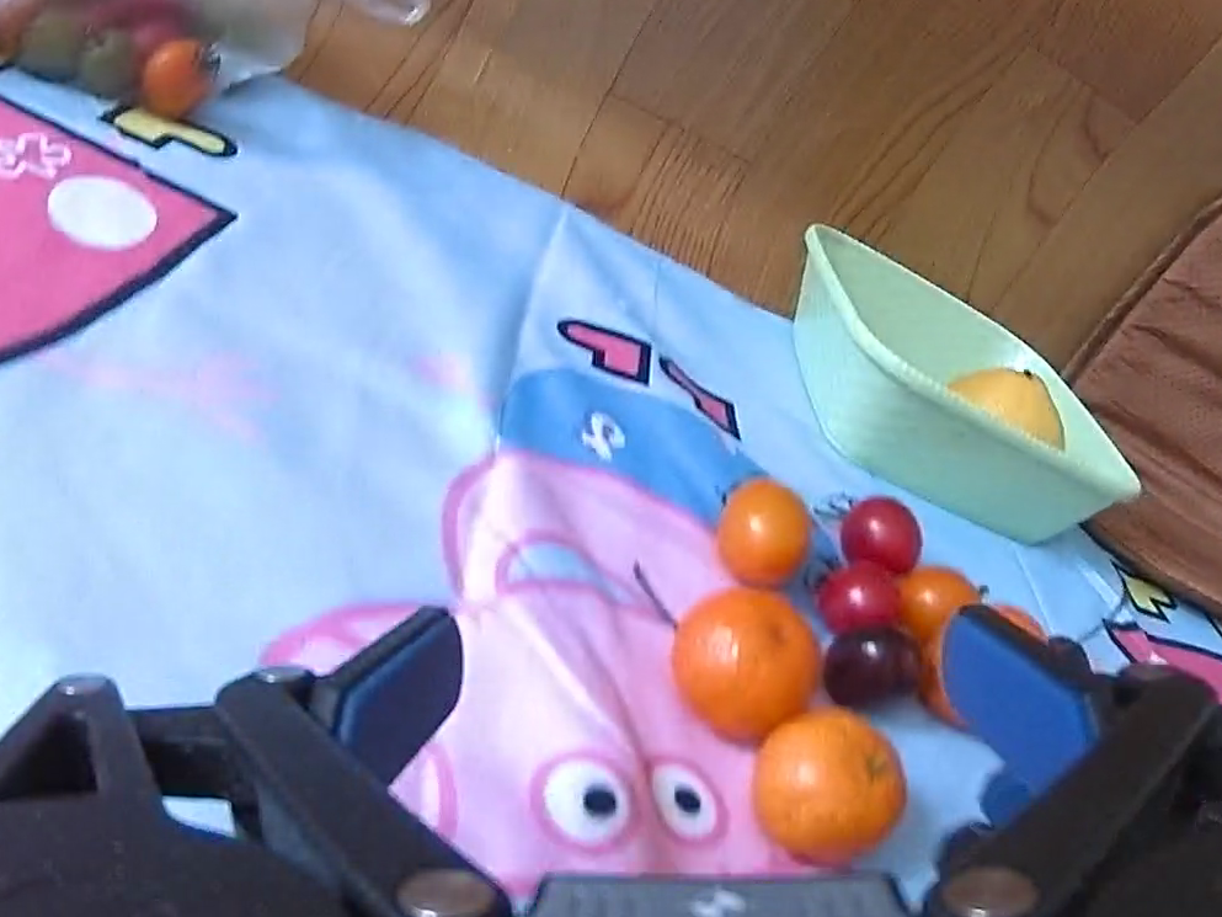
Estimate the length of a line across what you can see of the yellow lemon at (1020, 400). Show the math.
True span ≈ 5.0 cm
Endpoints: (972, 371), (1064, 427)
Span in pixels = √((1064 − 972)² + (427 − 371)²) = 108 px
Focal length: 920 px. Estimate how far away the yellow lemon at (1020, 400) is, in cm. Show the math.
Depth = focal length × true span ÷ span in pixels = 920 × 5.0 ÷ 108 = 42.6 cm
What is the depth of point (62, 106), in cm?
26.8
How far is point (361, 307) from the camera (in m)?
0.28
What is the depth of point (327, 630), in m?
0.18
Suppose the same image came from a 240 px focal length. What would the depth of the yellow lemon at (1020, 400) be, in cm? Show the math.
Depth = focal length × true span ÷ span in pixels = 240 × 5.0 ÷ 108 = 11.1 cm
